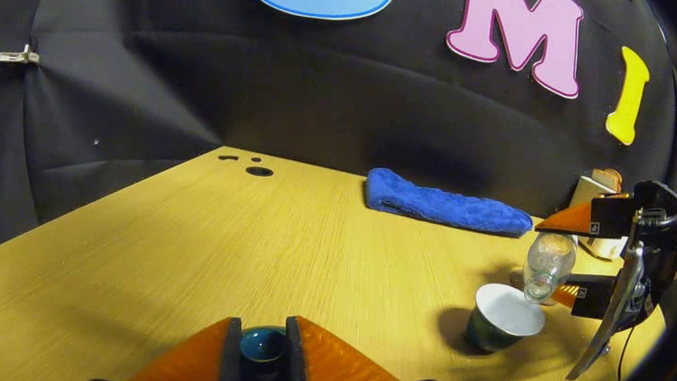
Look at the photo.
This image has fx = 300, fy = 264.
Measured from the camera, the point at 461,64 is 19.9 inches away.
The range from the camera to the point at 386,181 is 24.1 inches.
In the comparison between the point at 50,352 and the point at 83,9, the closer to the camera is the point at 50,352.
